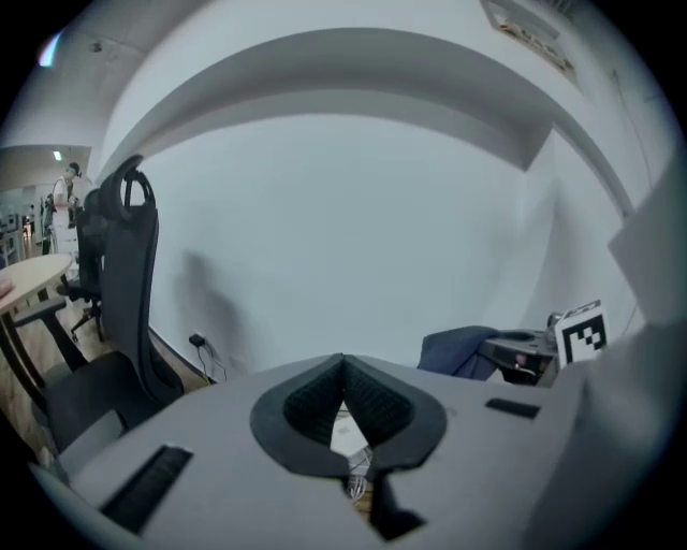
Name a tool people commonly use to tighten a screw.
People commonly use a screwdriver to tighten a screw.
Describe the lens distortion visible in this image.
strong fisheye curvature with dark corners
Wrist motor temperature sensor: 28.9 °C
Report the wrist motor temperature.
The wrist motor temperature is 28.9 °C.
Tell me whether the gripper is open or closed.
The gripper looks closed, with its fingertips meeting.
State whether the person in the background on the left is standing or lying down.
standing
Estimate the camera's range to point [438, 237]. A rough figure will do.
367 mm
